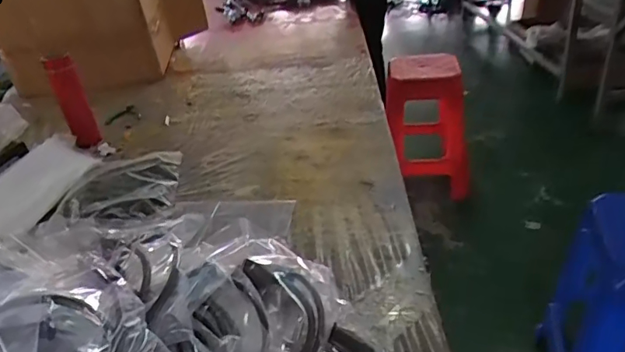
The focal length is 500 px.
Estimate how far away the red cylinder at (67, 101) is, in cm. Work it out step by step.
Endpoints: (54, 55), (92, 146)
Real span: about 24.3 cm
Span in the image = sqrt((92 - 54)^2 + (146 - 55)^2) = 99 px
Distance = focal length * real span / span in the image = 500 * 24.3 / 99 = 122.7 cm
